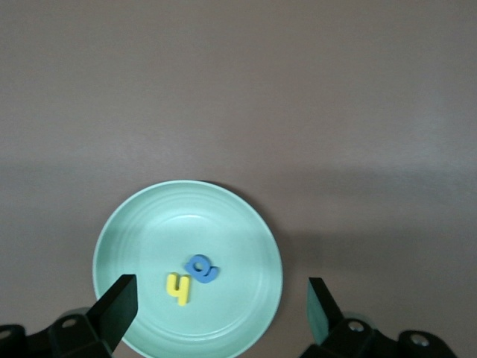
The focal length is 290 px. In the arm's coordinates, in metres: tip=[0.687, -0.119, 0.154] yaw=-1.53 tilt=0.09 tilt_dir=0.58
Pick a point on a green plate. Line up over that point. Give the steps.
Green plate: pixel (176, 220)
Where the gripper would land: (238, 238)
Error right in the picture: about -0.068 m
Error up in the picture: about 0.020 m
Picture right, in the arm's axes = (cos(yaw), sin(yaw)) = (cos(-1.53), sin(-1.53)) = (0.041, -0.999)
Picture up, in the arm's axes = (-sin(yaw), cos(yaw)) = (0.999, 0.041)
Move = error right * picture right + error up * picture up = -0.068 * (0.041, -0.999) + 0.020 * (0.999, 0.041) = (0.017, 0.069) m
Target = tip + move = (0.687, -0.119) + (0.017, 0.069) = (0.704, -0.050) m
Length of the move = sqrt(0.017^2 + 0.069^2) = 0.071 m
Lined up before moving (within 0.02 m)? 0.071 >= 0.02, so no
